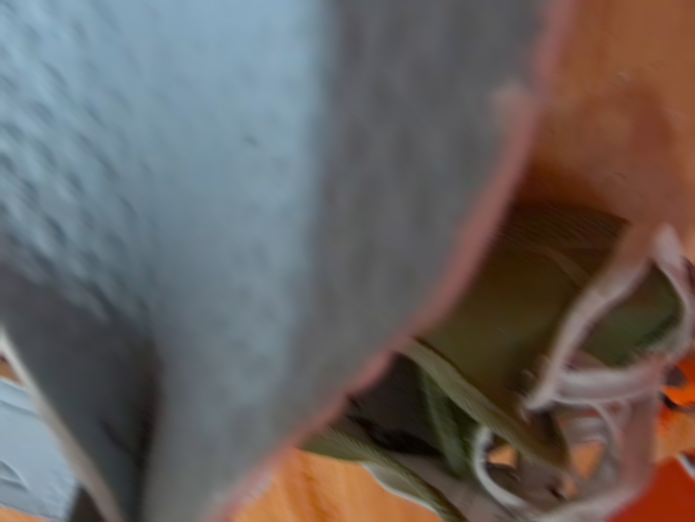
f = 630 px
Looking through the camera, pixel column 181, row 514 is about 7.7 centimetres away.
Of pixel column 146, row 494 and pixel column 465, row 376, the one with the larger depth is pixel column 465, row 376.
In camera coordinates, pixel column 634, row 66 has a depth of 25.7 centimetres.
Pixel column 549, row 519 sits 23.1 centimetres from the camera.
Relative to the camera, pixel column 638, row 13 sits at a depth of 23.9 centimetres.
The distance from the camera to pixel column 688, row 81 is 27.7 centimetres.
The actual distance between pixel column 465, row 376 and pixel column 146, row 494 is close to 15.1 centimetres.
